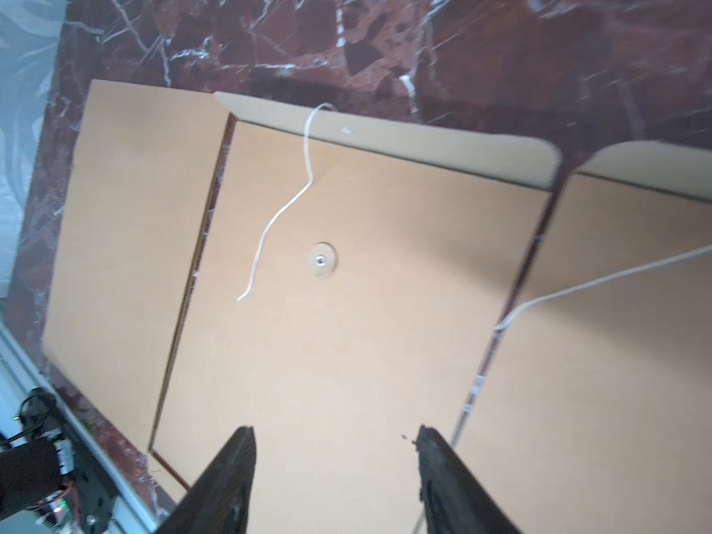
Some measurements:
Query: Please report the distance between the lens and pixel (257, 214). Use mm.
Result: About 248 millimetres from the camera.
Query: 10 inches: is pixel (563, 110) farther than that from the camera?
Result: nope
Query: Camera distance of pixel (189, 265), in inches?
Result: 10.8 inches, roughly.
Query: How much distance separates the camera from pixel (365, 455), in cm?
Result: I'd say 20.9 centimetres.
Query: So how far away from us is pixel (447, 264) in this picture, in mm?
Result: Close to 194 millimetres.
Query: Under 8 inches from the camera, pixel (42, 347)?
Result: nope
